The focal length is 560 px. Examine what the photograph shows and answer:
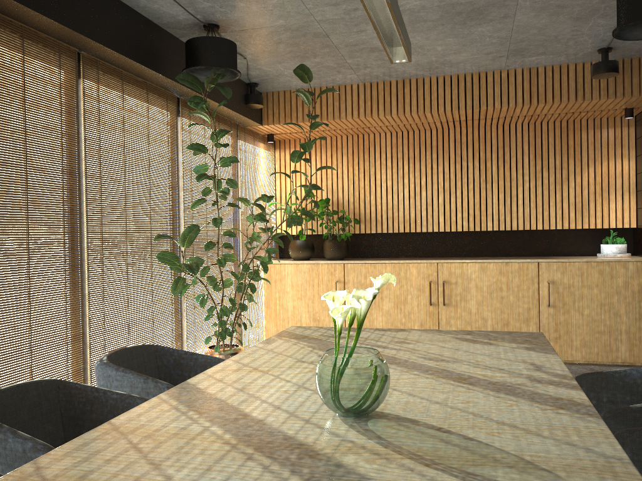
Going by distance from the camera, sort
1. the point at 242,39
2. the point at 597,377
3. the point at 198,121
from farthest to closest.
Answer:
the point at 198,121 > the point at 242,39 > the point at 597,377

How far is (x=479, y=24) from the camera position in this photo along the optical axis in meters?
5.01

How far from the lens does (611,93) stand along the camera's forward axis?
6127 mm

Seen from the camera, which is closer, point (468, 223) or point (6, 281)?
point (6, 281)

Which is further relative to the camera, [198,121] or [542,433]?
[198,121]

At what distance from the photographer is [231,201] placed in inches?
269

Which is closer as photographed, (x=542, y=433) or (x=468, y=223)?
(x=542, y=433)

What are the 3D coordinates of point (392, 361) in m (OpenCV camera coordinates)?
(0.39, 0.66, 3.03)

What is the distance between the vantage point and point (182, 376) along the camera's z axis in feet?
12.0

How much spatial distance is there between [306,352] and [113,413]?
1105mm

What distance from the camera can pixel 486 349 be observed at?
329 centimetres

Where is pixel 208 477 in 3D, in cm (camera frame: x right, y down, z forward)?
(-33, 69, 162)

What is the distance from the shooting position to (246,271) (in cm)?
569

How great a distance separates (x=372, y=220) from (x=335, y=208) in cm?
58

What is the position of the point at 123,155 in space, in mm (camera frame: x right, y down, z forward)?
(-1683, -725, 4745)

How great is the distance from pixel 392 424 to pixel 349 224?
20.8 ft

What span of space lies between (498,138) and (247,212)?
353 cm

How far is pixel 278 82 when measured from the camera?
678 cm

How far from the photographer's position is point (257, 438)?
193 cm

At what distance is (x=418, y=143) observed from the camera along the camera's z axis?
7810mm

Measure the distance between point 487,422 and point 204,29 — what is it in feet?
13.6

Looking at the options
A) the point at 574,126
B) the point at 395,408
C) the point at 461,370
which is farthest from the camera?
the point at 574,126

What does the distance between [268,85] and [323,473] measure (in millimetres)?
5906
